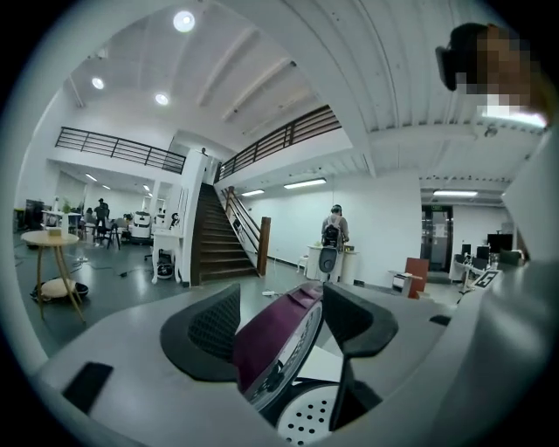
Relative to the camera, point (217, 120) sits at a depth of 5.18 meters.
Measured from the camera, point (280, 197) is 4.38 meters away.
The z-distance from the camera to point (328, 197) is 3.26 meters.
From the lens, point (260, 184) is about 4.48 meters away.
